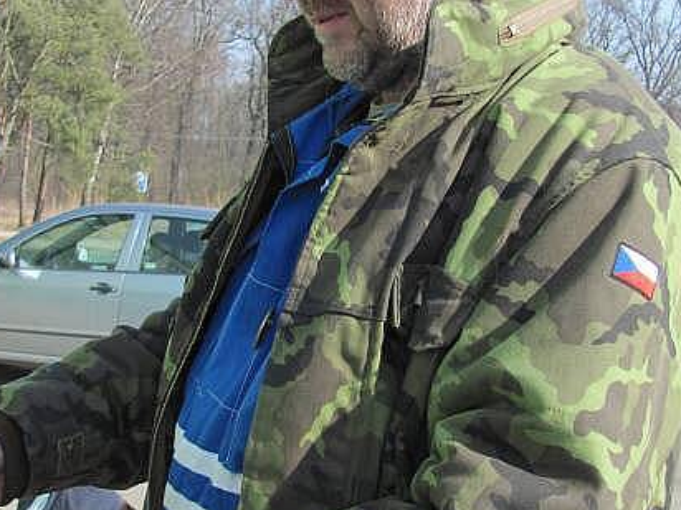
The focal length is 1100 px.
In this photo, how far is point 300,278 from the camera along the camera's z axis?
131 cm

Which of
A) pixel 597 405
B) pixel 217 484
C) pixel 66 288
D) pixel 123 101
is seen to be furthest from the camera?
pixel 123 101

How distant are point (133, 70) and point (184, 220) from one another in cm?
3815

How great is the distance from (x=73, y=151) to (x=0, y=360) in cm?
3217

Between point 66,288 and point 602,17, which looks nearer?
point 66,288

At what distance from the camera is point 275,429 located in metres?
1.27

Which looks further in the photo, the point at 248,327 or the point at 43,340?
the point at 43,340

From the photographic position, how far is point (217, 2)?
50283mm

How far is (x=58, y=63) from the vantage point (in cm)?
3932

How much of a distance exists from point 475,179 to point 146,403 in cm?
87

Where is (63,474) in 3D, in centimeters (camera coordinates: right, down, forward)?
(-48, 38, 187)

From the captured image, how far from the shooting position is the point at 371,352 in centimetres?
126

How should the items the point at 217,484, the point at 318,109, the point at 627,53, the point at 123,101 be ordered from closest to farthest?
the point at 217,484 < the point at 318,109 < the point at 123,101 < the point at 627,53

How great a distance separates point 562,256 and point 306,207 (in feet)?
1.43

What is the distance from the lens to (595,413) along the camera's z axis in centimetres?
112

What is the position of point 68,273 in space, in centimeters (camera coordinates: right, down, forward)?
(-238, 16, 946)

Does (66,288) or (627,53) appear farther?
(627,53)

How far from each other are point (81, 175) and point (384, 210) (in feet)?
141

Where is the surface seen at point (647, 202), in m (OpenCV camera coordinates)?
(0.33, -0.06, 1.21)

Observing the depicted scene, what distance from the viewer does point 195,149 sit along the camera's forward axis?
60819 mm

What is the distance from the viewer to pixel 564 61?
4.55 feet

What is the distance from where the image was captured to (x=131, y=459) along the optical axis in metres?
1.93

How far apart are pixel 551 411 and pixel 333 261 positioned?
1.05 feet
